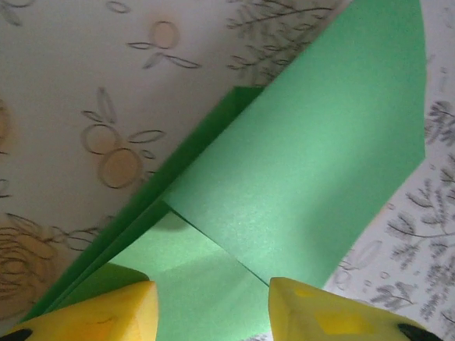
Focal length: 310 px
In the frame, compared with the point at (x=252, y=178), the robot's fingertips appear lower.
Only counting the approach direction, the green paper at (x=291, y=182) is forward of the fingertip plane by 0.03 m.
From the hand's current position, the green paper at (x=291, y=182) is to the right.
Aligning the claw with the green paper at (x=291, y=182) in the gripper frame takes 0.03 m to the right and 0.02 m up.
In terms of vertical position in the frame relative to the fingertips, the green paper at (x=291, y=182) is further up.
